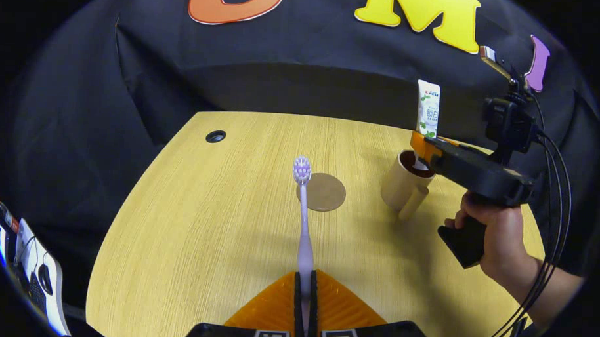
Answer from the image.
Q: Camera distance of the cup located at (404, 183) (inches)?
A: Close to 12.0 inches.
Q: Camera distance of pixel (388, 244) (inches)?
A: Close to 11.3 inches.
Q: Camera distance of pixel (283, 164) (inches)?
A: Close to 16.6 inches.
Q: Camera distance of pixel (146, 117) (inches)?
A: Close to 22.3 inches.
